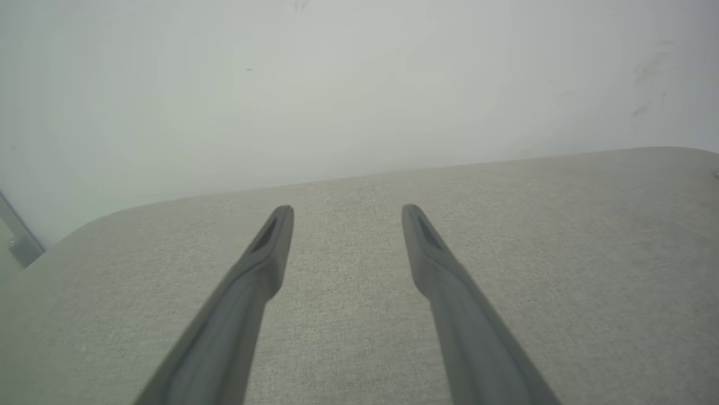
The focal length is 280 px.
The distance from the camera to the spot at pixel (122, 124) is 52cm.
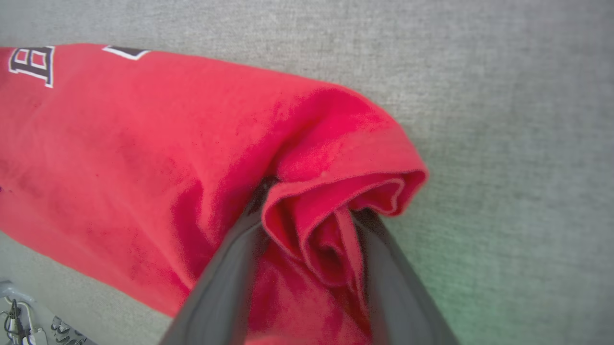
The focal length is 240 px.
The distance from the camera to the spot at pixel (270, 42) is 10cm.
